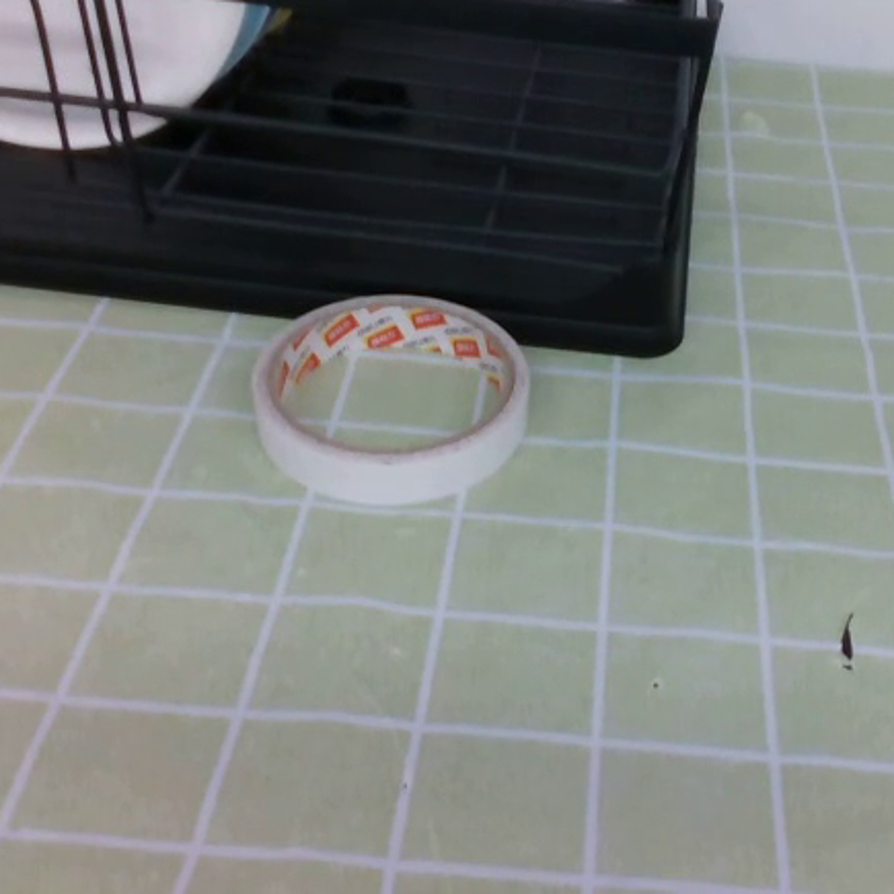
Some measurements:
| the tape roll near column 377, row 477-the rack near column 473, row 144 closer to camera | tape roll |
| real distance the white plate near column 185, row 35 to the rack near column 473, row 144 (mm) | 121 |
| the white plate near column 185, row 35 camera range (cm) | 50 |
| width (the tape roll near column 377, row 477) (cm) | 9 |
